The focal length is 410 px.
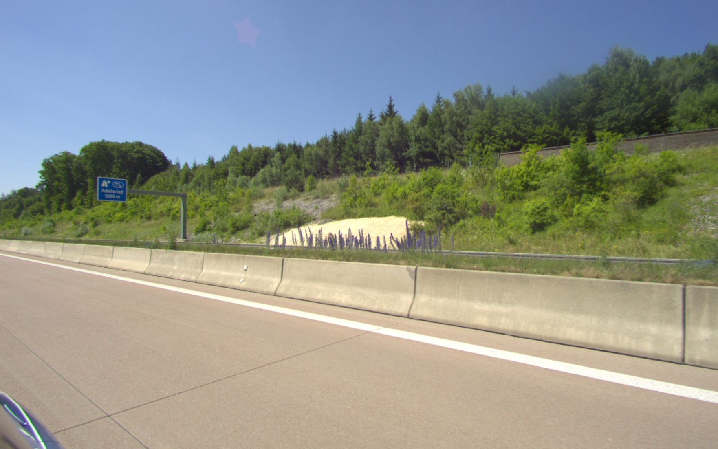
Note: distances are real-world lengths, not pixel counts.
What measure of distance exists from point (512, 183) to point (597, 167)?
6625mm

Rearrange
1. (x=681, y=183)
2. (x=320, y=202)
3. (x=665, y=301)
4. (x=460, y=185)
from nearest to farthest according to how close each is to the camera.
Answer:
(x=665, y=301)
(x=681, y=183)
(x=460, y=185)
(x=320, y=202)

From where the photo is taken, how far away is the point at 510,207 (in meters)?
33.9

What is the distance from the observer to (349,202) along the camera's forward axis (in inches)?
1893

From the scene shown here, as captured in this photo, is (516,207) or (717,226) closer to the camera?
(717,226)

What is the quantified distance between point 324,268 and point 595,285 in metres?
4.77

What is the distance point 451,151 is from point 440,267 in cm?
6291

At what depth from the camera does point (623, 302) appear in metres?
4.85

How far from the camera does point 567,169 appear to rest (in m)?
37.0

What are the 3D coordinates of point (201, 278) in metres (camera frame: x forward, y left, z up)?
(11.05, 4.31, -1.42)

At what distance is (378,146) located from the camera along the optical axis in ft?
245

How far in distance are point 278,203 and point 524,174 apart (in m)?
33.0

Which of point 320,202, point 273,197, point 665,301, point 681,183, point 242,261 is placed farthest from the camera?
point 273,197

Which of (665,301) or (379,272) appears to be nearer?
(665,301)

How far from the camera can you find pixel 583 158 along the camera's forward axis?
1232 inches

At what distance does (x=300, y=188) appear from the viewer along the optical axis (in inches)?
2630

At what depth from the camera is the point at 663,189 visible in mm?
28232

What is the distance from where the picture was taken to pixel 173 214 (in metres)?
74.3

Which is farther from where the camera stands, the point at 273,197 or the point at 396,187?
the point at 273,197

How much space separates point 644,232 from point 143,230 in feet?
263

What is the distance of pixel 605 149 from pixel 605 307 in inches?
1473

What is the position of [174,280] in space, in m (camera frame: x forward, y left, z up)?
(11.82, 5.41, -1.60)

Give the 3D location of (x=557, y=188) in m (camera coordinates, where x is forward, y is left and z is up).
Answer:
(32.19, -15.62, 2.78)
